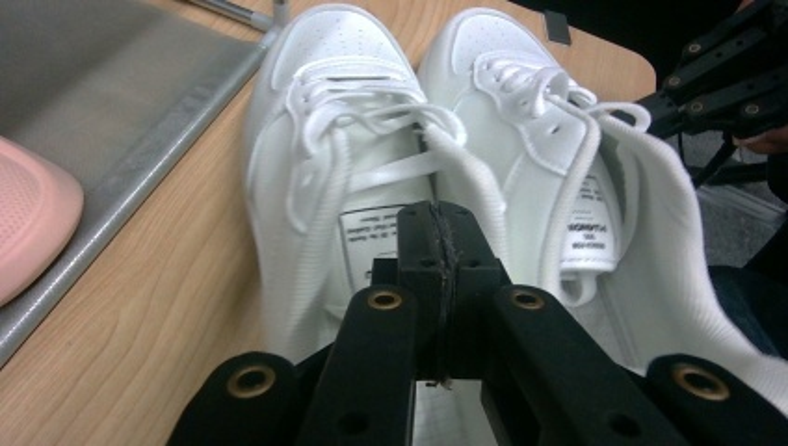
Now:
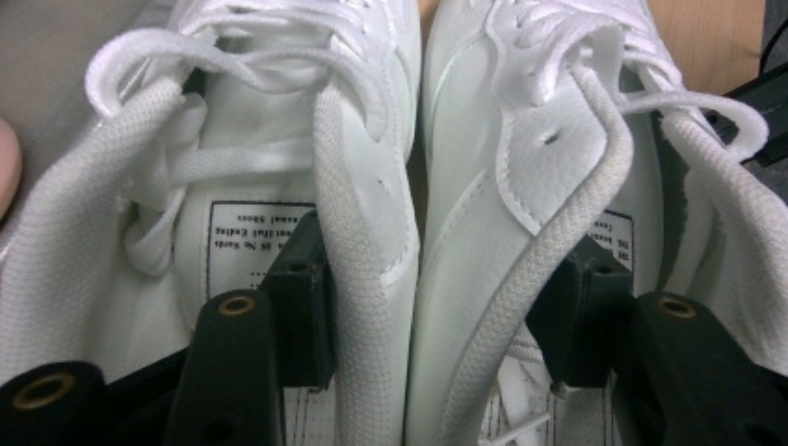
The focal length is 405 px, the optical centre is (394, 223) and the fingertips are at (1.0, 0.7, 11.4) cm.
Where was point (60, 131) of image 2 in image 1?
[112, 185]
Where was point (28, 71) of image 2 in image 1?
[90, 139]
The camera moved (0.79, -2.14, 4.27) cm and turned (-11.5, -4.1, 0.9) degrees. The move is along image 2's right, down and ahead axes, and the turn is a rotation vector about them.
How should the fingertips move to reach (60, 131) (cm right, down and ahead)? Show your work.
In image 1: (112, 185)
Lens distortion: small
With the camera's turn undone = (112, 185) rotated by (11.5, 4.1, -0.9) degrees = (142, 108)
Parallax in x = 142 − 60 = 82 px
Pixels from centre = 142 − 394 = -252 px
Depth = (focal length × move right − pixels from centre × move ahead) / parallax = (405 × 0.79 − (-252) × 4.27) / 82 = (319.95 − (-1076.04)) / 82 = 1395.99 / 82 = 17.0 cm
Right of the camera ≈ -14.2 cm
Down from the camera ≈ -4.0 cm
Offset = (right, down, depth) − fingertips = (-14.2, -4.0, 17.0) − (1.0, 0.7, 11.4) = (-15.2, -4.7, 5.6) cm
Between the fingers? no
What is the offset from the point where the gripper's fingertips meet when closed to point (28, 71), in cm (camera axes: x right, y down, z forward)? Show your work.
In image 1: (90, 139)
Lens distortion: small
With the camera's turn undone = (90, 139) rotated by (11.5, 4.1, -0.9) degrees = (114, 61)
Parallax in x = 114 − 28 = 86 px
Pixels from centre = 114 − 394 = -280 px
Depth = (focal length × move right − pixels from centre × move ahead) / parallax = (405 × 0.79 − (-280) × 4.27) / 86 = (319.95 − (-1195.6)) / 86 = 1515.55 / 86 = 17.6 cm
Right of the camera = (x − centre x) × depth / focal length = (28 − 394) × 17.6 / 405 = -15.9 cm
Down from the camera = (y − centre y) × depth / focal length = (71 − 223) × 17.6 / 405 = -6.6 cm
Offset = (right, down, depth) − fingertips = (-15.9, -6.6, 17.6) − (1.0, 0.7, 11.4) = (-16.9, -7.3, 6.2) cm
Between the fingers? no
